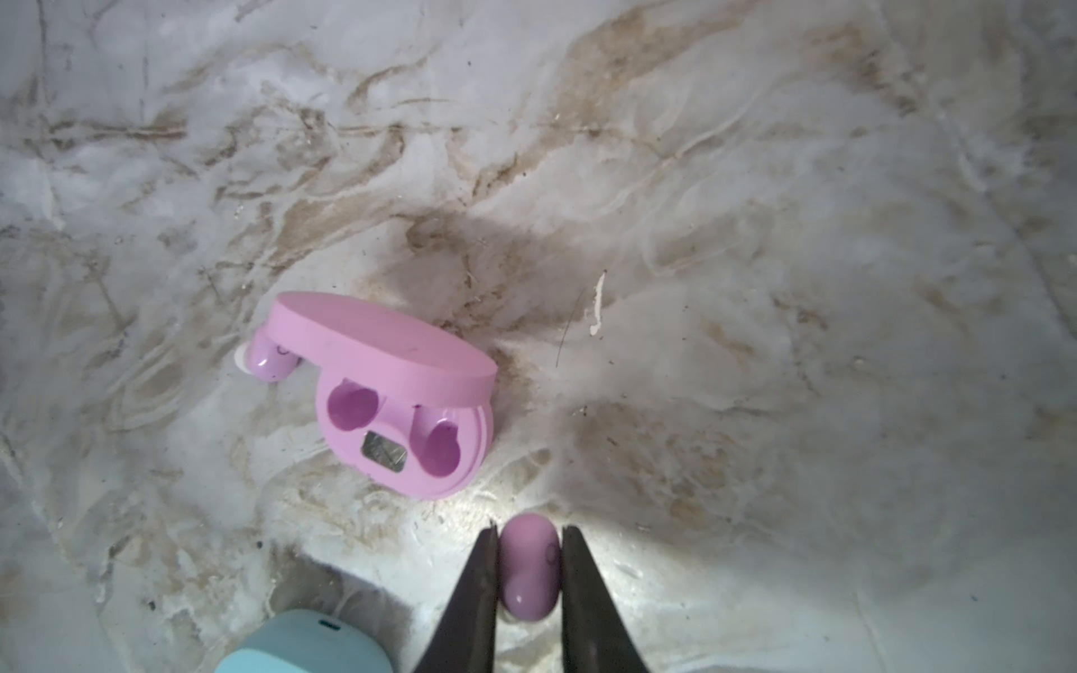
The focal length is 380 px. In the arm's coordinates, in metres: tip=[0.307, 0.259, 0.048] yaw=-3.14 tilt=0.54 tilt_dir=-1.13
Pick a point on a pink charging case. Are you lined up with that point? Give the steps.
Pink charging case: pixel (405, 384)
Going straight down, the gripper lands at: (524, 548)
Gap right in the picture: about -0.021 m
Gap up in the picture: about 0.040 m
Picture right, in the arm's axes = (cos(yaw), sin(yaw)) = (cos(-3.14), sin(-3.14)) = (-1.000, -0.002)
Picture up, in the arm's axes = (-sin(yaw), cos(yaw)) = (0.002, -1.000)
Move = gap right * picture right + gap up * picture up = -0.021 * (-1.000, -0.002) + 0.040 * (0.002, -1.000) = (0.021, -0.040) m
Target = tip + move = (0.307, 0.259) + (0.021, -0.040) = (0.328, 0.219) m
Length of the move = sqrt(0.021^2 + (-0.040)^2) = 0.045 m
Lined up (within 0.02 m)? 0.045 >= 0.02, so no
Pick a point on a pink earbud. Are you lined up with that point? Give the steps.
Pink earbud: pixel (267, 358)
Going straight down, the gripper lands at: (524, 548)
Gap right in the picture: about -0.097 m
Gap up in the picture: about 0.043 m
Picture right, in the arm's axes = (cos(yaw), sin(yaw)) = (cos(-3.14), sin(-3.14)) = (-1.000, -0.002)
Picture up, in the arm's axes = (-sin(yaw), cos(yaw)) = (0.002, -1.000)
Move = gap right * picture right + gap up * picture up = -0.097 * (-1.000, -0.002) + 0.043 * (0.002, -1.000) = (0.097, -0.043) m
Target = tip + move = (0.307, 0.259) + (0.097, -0.043) = (0.404, 0.216) m
Length of the move = sqrt(0.097^2 + (-0.043)^2) = 0.106 m
Lined up (within 0.02 m)? 0.106 >= 0.02, so no
